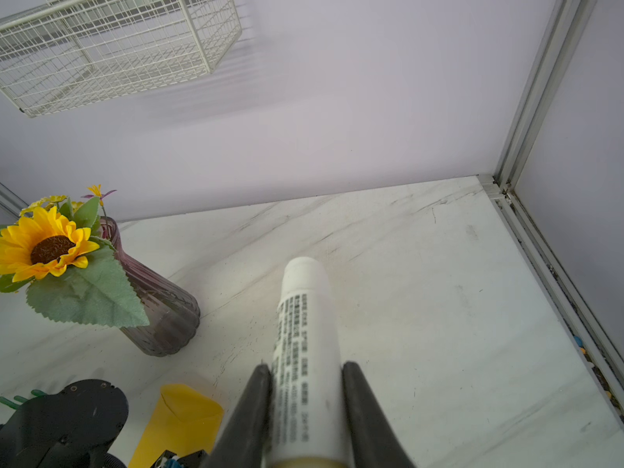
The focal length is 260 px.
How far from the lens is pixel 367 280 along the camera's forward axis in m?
0.45

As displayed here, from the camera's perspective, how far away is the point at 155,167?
585mm

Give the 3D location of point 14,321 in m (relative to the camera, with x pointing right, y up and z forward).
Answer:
(-0.630, -0.173, 0.539)

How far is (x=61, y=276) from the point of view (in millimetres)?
232

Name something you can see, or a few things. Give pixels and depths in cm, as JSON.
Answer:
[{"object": "glue stick", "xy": [307, 308], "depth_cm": 10.2}]

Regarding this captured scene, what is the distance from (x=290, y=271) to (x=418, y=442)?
307 mm

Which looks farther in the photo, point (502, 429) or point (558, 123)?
point (558, 123)

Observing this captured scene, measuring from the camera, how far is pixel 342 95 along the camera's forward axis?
463mm

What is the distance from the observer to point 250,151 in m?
0.55

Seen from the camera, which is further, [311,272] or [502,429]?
[502,429]

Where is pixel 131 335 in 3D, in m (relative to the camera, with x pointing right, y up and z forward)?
(-0.268, -0.140, 0.384)

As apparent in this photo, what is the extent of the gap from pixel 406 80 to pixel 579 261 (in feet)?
1.24

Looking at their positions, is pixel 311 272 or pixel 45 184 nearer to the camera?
pixel 311 272

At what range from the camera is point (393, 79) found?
442 mm

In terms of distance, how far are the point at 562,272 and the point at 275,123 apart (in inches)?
21.38

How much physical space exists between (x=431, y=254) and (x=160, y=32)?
54.7cm

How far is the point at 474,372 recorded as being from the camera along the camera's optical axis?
341 mm

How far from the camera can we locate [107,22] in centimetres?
37.4
